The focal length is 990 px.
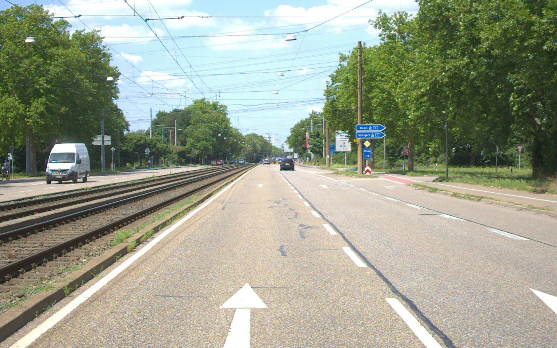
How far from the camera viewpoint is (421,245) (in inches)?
699

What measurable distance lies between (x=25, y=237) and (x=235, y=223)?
223 inches

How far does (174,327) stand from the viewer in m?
9.03

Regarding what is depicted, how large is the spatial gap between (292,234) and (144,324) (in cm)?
1057

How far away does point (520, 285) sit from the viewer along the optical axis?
12.2 meters

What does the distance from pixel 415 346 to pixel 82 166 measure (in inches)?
2405

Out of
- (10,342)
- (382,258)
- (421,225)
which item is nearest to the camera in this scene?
(10,342)

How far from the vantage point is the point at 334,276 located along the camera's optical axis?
12935 millimetres

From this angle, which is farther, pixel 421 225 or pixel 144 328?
pixel 421 225

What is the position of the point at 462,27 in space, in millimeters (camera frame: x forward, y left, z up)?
(52586, -9825, 7511)

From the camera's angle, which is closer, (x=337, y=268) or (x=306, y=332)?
(x=306, y=332)

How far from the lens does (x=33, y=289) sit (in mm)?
11002

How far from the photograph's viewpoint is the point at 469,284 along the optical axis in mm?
12333

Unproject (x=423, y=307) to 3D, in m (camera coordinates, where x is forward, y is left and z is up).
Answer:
(10.43, -1.54, -1.43)

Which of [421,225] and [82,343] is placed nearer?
[82,343]

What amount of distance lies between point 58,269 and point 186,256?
2.25 meters

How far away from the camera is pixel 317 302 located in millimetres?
10727

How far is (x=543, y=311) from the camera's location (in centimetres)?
1026

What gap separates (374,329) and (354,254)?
22.9 feet

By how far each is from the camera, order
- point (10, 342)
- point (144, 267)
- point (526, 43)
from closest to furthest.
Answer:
1. point (10, 342)
2. point (144, 267)
3. point (526, 43)

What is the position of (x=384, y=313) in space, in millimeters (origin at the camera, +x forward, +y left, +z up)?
(9929, -1081, -1422)

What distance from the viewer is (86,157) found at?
69.3m

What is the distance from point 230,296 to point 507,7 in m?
29.5
